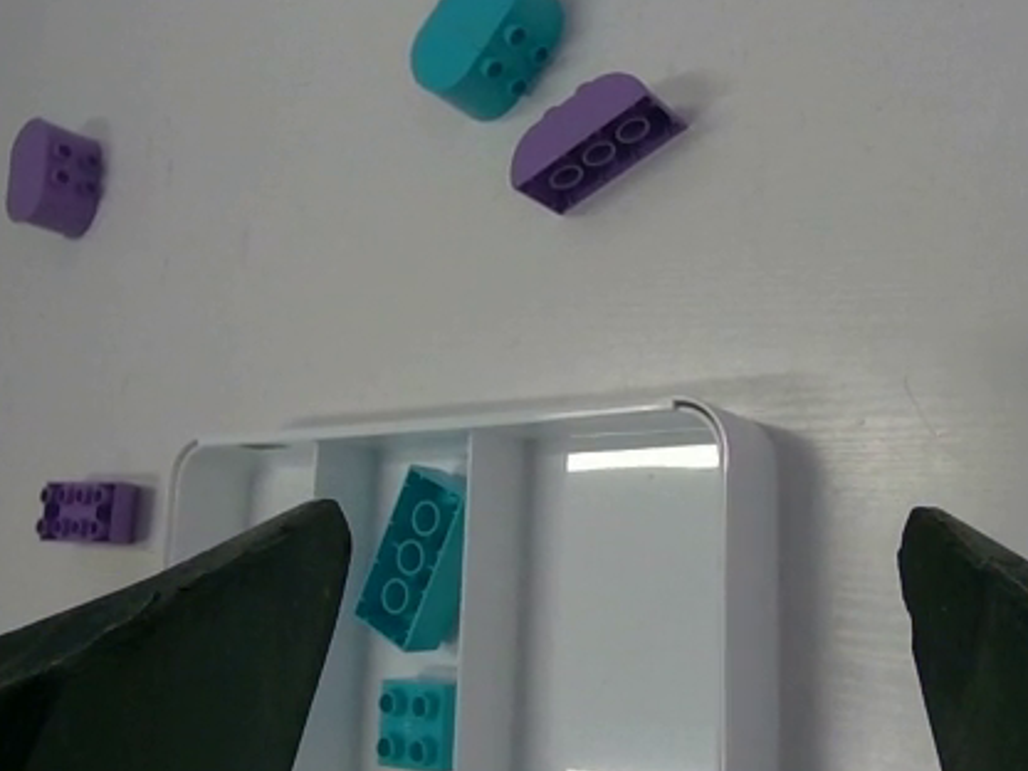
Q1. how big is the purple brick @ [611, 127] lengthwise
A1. 0.063m

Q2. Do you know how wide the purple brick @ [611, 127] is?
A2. 0.035m

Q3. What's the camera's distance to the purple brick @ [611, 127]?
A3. 0.360m

